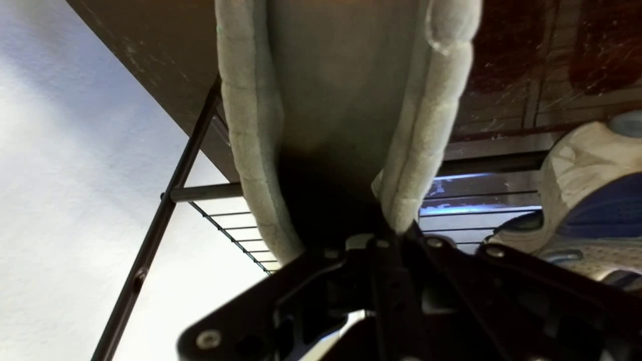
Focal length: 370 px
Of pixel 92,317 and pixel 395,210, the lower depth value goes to pixel 395,210.
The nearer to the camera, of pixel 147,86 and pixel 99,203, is pixel 147,86.
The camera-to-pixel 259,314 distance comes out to 9.2 cm.
